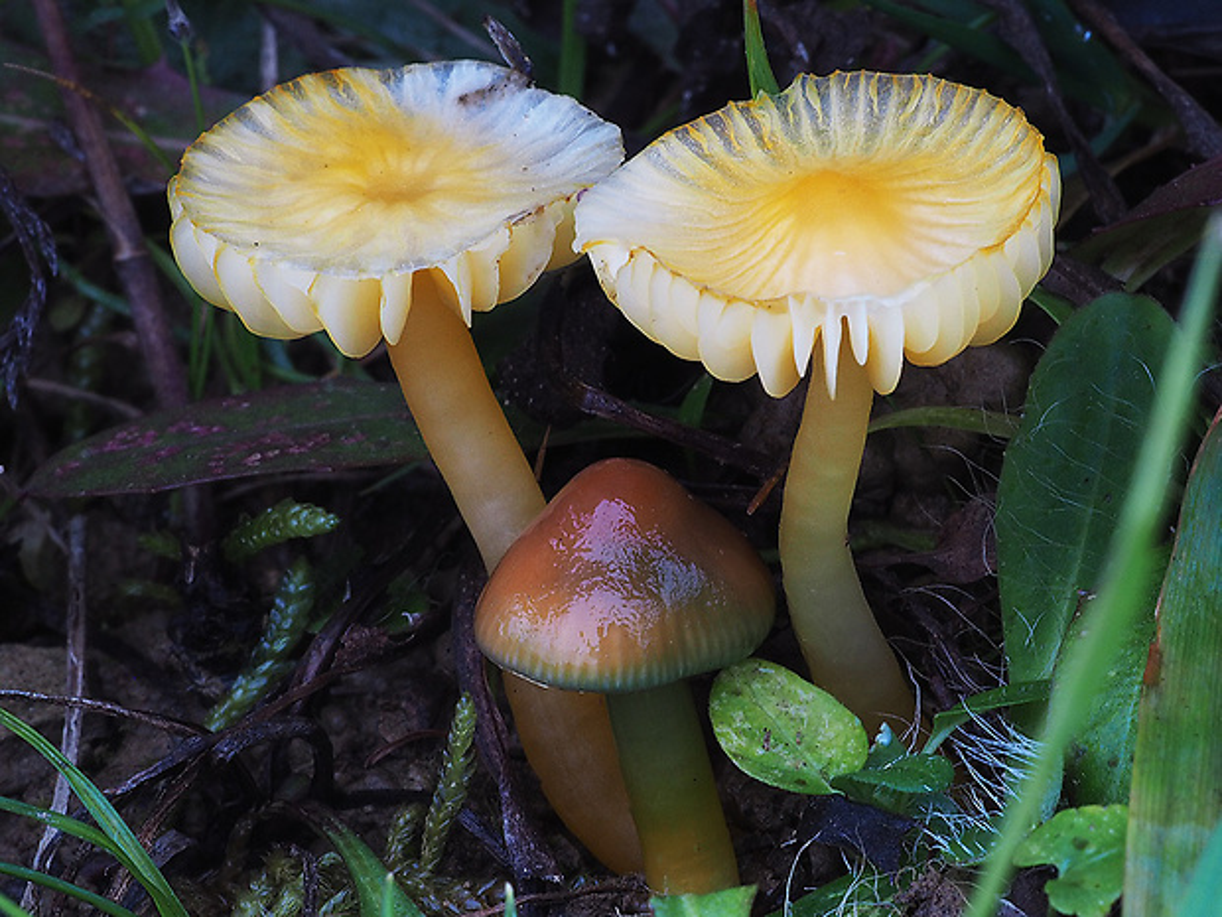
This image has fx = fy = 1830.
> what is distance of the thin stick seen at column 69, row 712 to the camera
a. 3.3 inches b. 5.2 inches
b
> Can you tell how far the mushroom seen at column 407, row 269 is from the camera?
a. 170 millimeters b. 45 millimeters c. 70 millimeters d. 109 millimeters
d
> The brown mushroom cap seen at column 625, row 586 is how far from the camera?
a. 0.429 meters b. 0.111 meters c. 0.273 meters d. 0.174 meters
b
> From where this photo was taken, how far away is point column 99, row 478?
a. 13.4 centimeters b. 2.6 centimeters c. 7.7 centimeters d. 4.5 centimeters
a
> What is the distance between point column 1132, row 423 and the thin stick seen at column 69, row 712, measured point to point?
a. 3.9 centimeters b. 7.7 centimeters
b
